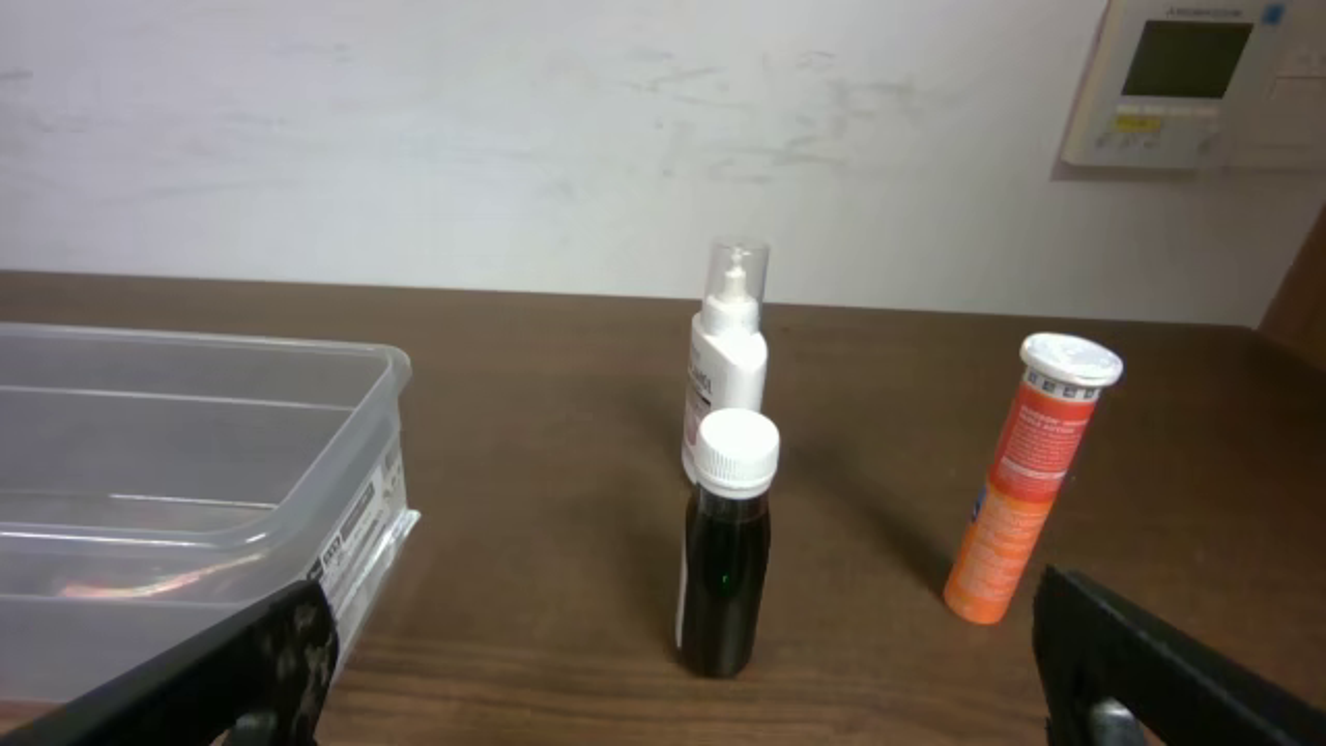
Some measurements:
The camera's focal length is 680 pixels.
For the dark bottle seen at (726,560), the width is three centimetres.
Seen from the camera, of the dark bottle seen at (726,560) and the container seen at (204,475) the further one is the container.
